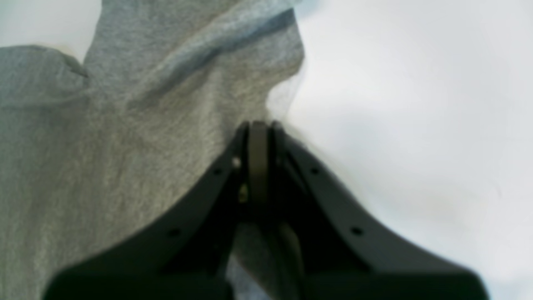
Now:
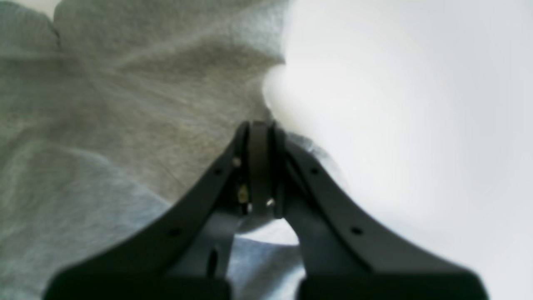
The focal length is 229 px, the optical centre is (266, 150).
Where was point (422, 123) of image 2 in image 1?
out of view
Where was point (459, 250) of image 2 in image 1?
out of view
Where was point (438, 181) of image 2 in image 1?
out of view
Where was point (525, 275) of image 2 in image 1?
out of view
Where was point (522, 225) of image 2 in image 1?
out of view
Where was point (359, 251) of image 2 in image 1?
on the gripper
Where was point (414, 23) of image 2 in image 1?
out of view
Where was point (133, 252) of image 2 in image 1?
on the gripper
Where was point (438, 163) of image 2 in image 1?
out of view
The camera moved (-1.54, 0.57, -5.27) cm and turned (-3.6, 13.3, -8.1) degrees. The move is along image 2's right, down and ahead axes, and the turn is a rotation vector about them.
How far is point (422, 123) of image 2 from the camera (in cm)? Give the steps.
In image 1: out of view, so can't triangulate
Depth by eye ≈ 16.1 cm
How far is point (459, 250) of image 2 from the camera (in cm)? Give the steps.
In image 1: out of view, so can't triangulate
Depth by eye ≈ 15.0 cm
